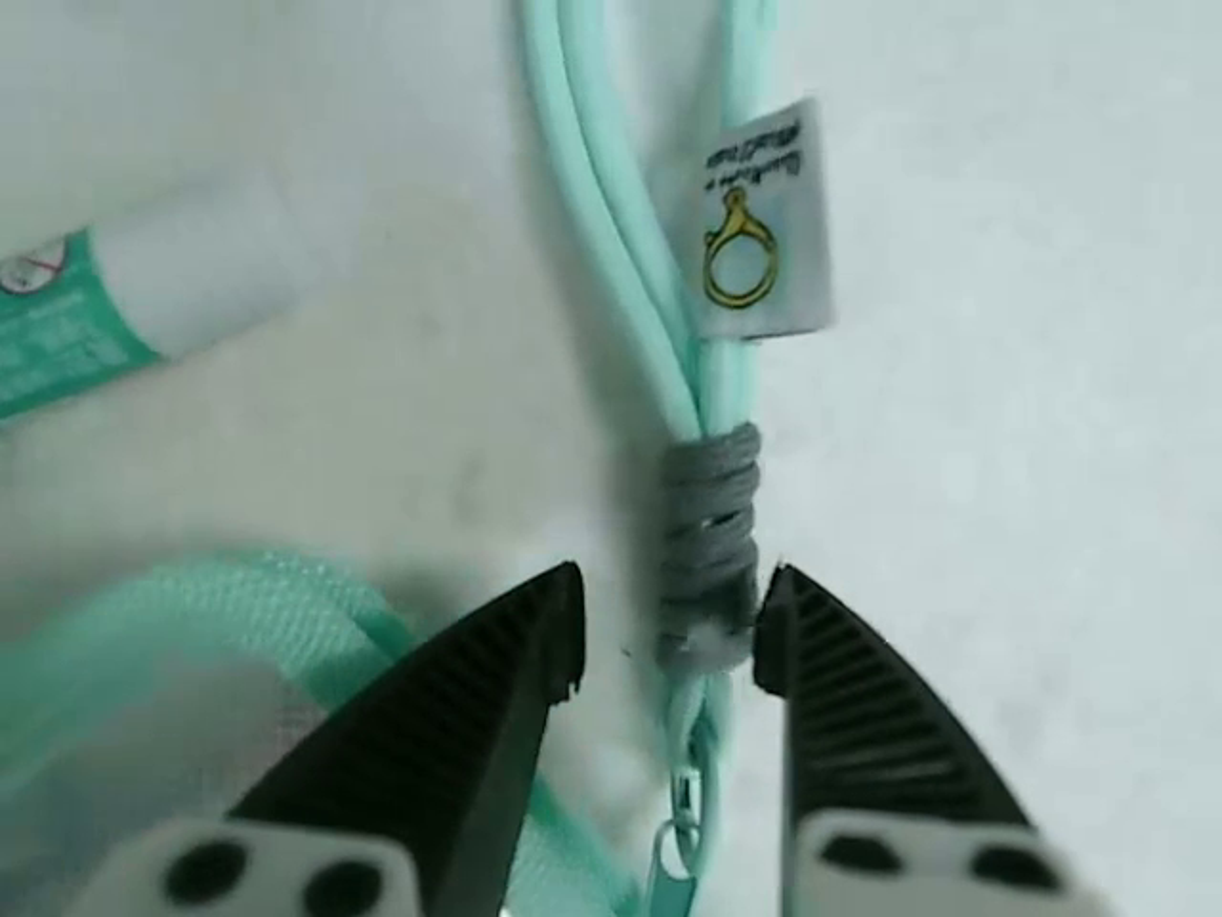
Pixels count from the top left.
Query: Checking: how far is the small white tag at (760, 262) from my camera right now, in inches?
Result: The depth is 5.2 in.
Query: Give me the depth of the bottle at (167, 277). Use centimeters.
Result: Roughly 13.7 cm from the viewpoint.
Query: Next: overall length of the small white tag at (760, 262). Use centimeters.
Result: Probably 3.4 cm.
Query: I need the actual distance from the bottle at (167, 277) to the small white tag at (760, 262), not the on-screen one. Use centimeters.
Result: About 9.4 cm apart.
